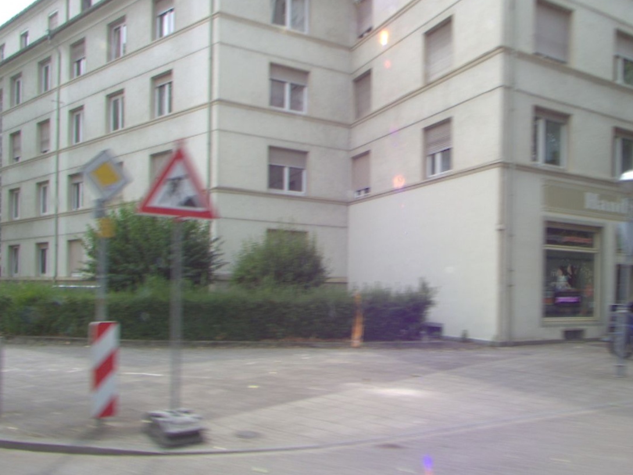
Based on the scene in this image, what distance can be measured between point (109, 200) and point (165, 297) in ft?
26.3

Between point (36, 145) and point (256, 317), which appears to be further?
point (36, 145)

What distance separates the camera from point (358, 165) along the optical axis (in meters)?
23.3

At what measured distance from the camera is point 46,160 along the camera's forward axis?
32.1m

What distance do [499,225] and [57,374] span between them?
1066 centimetres

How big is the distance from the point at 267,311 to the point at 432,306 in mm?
4128

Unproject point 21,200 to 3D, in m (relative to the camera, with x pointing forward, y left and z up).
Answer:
(35.21, 16.19, 1.84)

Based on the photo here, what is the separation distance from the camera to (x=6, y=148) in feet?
119

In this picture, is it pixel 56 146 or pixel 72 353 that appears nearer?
pixel 72 353

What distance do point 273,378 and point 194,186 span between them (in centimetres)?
424

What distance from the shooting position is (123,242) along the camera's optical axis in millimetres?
16814

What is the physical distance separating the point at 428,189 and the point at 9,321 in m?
12.4

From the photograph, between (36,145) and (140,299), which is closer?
(140,299)

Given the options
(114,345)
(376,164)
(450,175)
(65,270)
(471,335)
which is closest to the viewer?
(114,345)

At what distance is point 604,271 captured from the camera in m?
16.6

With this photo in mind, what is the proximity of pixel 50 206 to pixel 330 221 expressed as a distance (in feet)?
55.0

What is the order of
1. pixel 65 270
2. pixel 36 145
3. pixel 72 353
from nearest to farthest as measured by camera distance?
pixel 72 353 < pixel 65 270 < pixel 36 145

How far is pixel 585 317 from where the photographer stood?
16969 millimetres

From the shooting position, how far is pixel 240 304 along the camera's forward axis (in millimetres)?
14193

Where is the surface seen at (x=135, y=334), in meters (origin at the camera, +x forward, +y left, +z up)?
(14.87, 4.39, -2.35)

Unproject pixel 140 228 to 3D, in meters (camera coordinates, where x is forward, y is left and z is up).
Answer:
(17.26, 4.86, 0.19)

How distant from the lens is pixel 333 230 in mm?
22955

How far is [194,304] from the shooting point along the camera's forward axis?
47.2 ft
